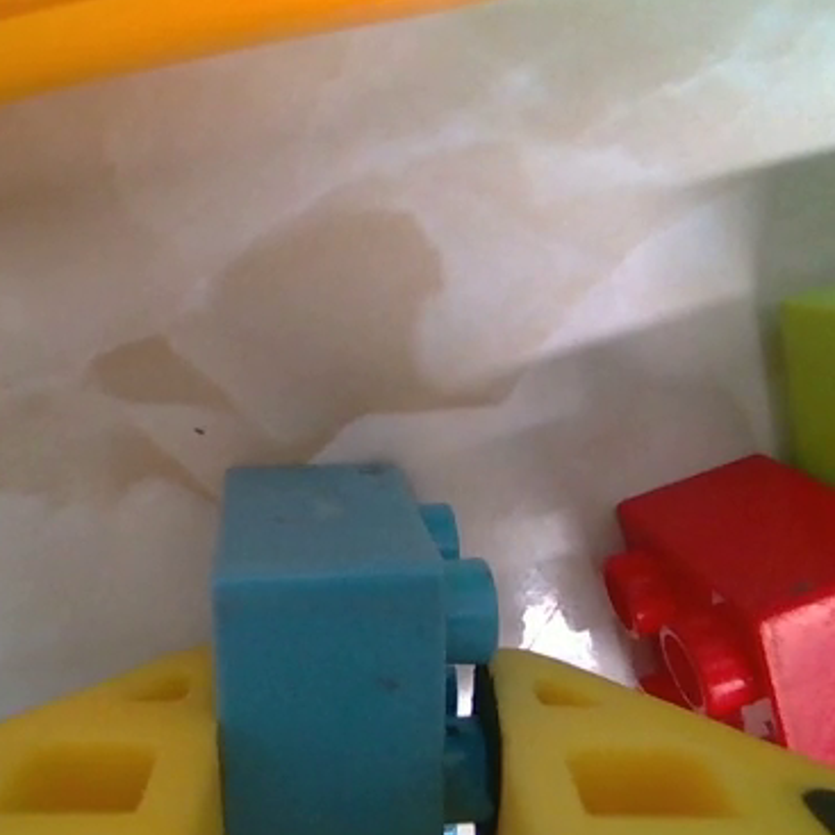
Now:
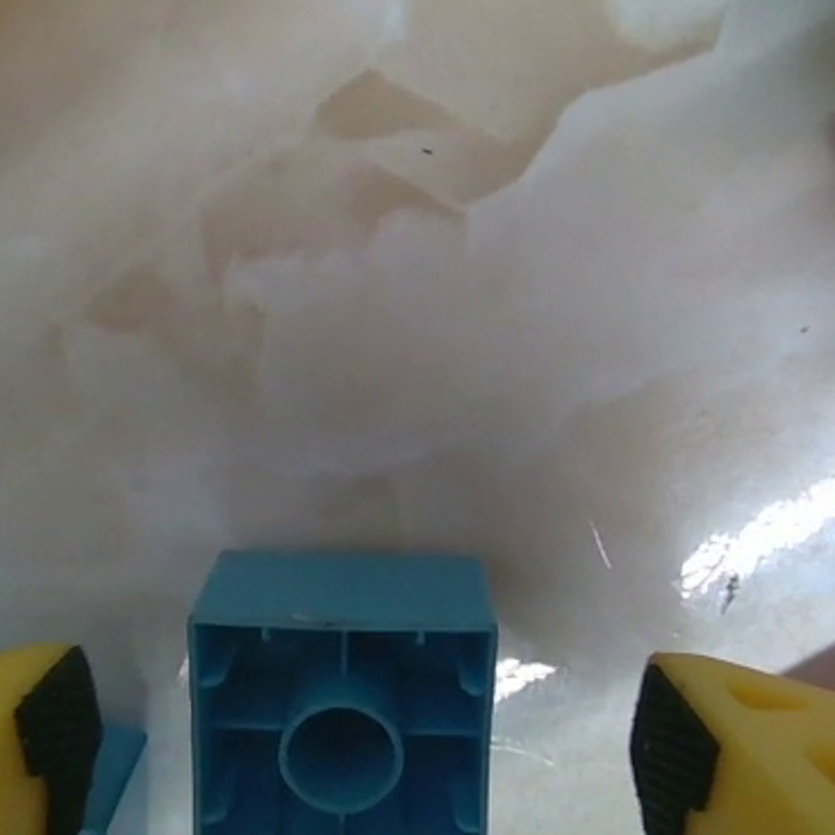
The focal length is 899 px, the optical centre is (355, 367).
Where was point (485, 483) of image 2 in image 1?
hidden
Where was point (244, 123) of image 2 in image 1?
[12, 354]
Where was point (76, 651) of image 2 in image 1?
on the gripper
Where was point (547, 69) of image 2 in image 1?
[338, 382]
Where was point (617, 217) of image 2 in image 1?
hidden
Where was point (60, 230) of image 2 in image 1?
out of view
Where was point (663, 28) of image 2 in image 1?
[459, 373]
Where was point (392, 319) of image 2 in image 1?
[121, 586]
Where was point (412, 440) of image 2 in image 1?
hidden
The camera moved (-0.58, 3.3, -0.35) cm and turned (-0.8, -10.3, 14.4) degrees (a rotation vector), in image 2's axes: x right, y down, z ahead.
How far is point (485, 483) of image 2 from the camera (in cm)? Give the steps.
Match in image 1: hidden, so can't triangulate
Depth by eye: about 11.2 cm
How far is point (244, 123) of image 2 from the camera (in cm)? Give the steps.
Match in image 1: (12, 354)
Lens distortion: small
Without the rotation = (12, 354) rotated by (0.8, 10.3, -14.4) degrees = (191, 404)
Shift in y = 404 - 123 = 281 px
Pixels from centre = 404 - 367 = 37 px
Depth = (focal length * move down - pixels from centre * move ahead) / shift = (899 * 3.3 - 37 * (-0.35)) / 281 = (2966.7 - (-12.95)) / 281 = 2979.65 / 281 = 10.6 cm
